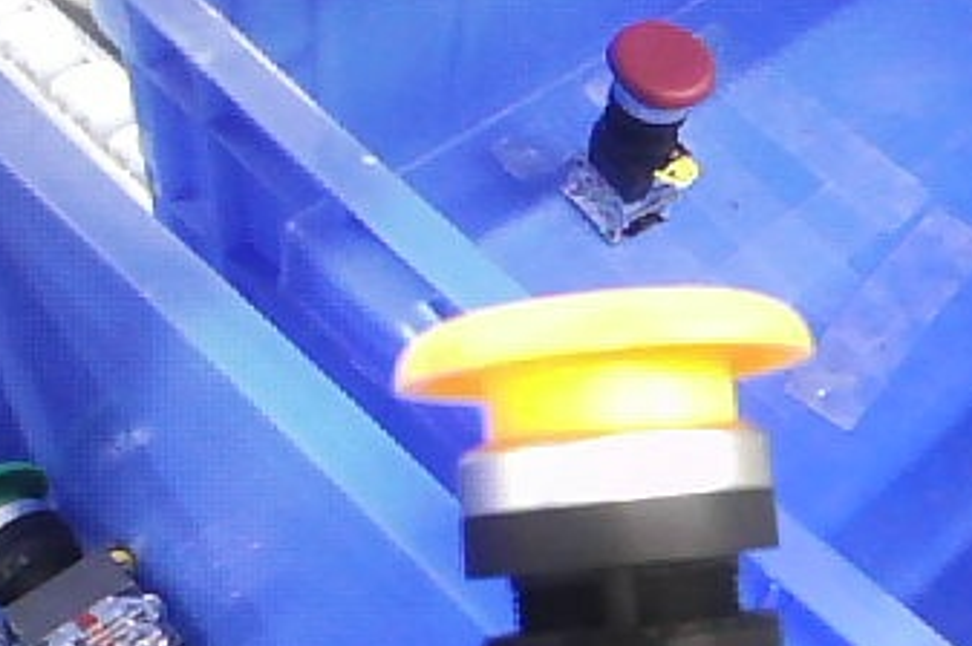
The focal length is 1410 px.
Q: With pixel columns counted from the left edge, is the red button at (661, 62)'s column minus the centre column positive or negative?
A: positive
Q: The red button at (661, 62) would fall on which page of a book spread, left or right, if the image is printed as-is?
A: right
